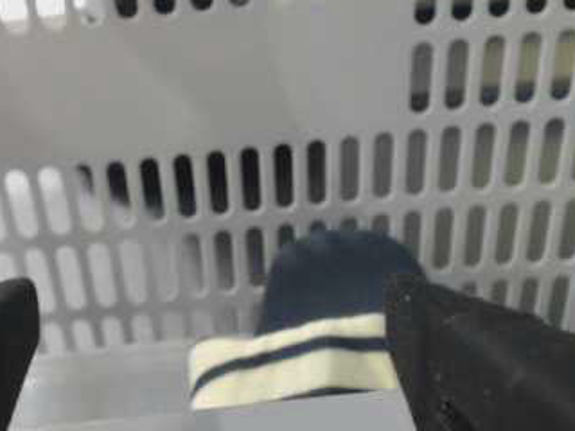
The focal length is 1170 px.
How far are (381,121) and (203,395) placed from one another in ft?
0.542

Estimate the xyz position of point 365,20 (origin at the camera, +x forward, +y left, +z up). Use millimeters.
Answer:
(470, -31, 77)

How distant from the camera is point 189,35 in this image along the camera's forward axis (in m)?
0.465

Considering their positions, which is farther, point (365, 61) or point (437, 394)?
point (365, 61)

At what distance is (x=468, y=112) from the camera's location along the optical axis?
0.494 m

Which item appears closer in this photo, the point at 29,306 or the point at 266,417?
the point at 29,306

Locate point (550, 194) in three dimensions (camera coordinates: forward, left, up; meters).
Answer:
(0.515, -0.113, 0.009)

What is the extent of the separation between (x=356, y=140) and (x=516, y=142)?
0.070 metres

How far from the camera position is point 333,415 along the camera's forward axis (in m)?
0.231

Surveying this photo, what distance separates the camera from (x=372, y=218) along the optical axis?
1.693ft

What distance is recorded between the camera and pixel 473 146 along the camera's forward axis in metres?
0.502

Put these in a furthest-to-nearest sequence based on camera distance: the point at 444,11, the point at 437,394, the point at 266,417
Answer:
the point at 444,11
the point at 266,417
the point at 437,394

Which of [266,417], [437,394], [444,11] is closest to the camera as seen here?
[437,394]

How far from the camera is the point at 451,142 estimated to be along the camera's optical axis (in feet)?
1.702

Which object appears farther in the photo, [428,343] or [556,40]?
[556,40]

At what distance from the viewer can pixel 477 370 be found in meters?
0.119

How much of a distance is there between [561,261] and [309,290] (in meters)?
0.128

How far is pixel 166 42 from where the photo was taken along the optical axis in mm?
465

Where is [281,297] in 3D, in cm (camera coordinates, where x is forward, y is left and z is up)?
(47.6, 0.3, -3.3)

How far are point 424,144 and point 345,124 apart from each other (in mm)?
44

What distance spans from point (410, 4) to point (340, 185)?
9.3 centimetres

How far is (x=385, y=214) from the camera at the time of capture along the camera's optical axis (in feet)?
1.712

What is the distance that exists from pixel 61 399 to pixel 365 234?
14.8 cm
